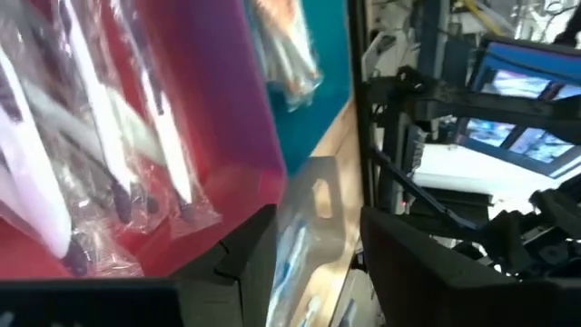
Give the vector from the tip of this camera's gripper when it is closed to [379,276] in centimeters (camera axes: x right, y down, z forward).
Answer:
(1.6, 1.4, -2.3)

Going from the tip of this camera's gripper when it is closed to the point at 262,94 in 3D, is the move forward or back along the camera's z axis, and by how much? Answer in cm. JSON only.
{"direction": "forward", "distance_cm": 7.9}

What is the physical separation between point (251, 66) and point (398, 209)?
2.664 ft

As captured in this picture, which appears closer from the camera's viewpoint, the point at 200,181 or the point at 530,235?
the point at 200,181

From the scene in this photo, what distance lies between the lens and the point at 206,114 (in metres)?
0.207

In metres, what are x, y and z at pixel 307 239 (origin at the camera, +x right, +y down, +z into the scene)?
(0.016, 0.084, 0.338)

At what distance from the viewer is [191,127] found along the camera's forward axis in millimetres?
215

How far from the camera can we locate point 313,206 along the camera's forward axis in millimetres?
335

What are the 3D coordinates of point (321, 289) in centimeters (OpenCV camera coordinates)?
(5.3, 22.6, 53.9)

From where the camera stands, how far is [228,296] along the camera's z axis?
52mm

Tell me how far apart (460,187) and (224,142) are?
4.955m

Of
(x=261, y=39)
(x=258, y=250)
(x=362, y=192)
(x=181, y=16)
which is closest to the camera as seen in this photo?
(x=258, y=250)

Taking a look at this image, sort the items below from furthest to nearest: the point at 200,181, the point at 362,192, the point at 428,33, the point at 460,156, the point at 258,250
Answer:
the point at 460,156 > the point at 428,33 > the point at 362,192 > the point at 200,181 > the point at 258,250

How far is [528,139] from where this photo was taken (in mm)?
1060

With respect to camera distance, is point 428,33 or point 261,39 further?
point 428,33

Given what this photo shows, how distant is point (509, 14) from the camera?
905 millimetres

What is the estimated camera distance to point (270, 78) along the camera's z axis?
0.923 feet

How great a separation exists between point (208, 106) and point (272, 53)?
97 mm

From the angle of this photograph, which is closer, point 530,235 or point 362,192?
point 530,235

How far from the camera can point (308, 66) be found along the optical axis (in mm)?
295

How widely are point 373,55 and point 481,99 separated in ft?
0.737

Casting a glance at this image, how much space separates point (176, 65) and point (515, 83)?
946 mm

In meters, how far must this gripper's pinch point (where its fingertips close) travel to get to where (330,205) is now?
0.219

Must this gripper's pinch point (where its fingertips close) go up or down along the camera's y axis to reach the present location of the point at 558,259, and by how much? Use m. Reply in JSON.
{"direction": "down", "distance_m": 0.085}

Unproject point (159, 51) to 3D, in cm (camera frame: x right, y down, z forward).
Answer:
(-8.4, -7.2, 18.3)

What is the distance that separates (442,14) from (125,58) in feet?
3.122

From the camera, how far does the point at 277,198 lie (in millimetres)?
219
